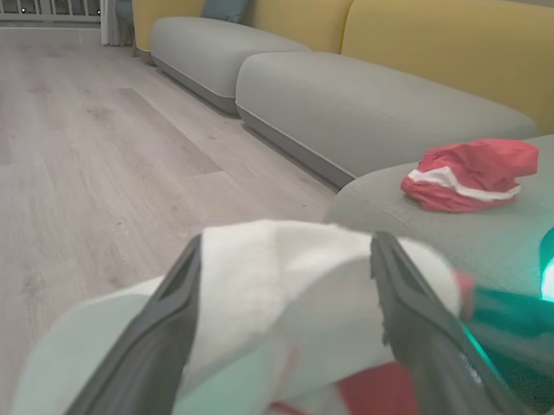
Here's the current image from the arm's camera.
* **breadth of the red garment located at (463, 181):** 4.2 in
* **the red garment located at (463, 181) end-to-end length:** 7.9 in
